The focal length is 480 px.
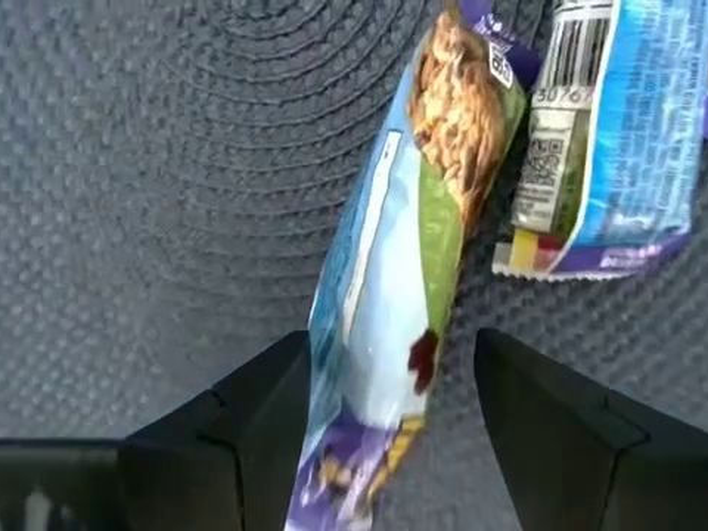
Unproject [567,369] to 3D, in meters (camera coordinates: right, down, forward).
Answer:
(0.037, 0.018, 0.082)

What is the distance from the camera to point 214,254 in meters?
0.13

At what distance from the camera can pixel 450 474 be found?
137 mm

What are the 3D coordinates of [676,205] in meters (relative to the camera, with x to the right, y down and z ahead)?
(0.070, -0.013, 0.104)

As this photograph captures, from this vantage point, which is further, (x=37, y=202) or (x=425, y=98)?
(x=37, y=202)

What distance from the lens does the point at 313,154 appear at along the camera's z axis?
123 millimetres

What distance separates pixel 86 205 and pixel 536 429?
0.12 m

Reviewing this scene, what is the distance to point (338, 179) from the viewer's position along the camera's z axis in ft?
0.40

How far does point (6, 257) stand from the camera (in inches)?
5.14

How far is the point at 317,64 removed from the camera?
118 mm

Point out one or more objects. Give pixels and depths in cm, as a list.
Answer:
- barcode [575, 53]: 9.7 cm

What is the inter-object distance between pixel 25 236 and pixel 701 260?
0.590 ft

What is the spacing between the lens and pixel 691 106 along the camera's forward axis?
3.88 inches

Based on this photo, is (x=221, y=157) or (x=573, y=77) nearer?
(x=573, y=77)

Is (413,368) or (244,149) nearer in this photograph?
(413,368)

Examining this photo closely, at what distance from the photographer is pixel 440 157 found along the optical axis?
0.303 ft

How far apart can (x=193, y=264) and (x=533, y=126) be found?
0.09m

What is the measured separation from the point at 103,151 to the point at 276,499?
9.9 cm
